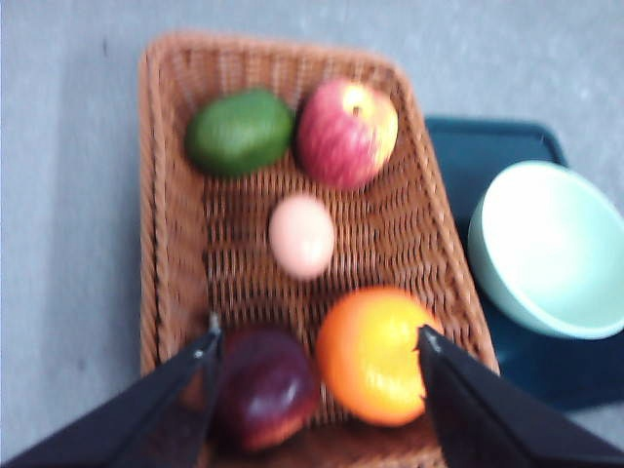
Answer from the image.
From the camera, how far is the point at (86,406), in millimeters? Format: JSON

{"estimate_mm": 256}

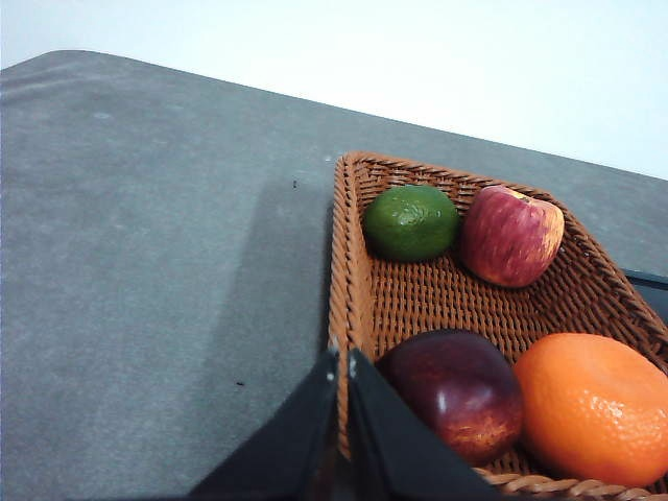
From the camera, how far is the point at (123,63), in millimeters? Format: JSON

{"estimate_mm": 660}

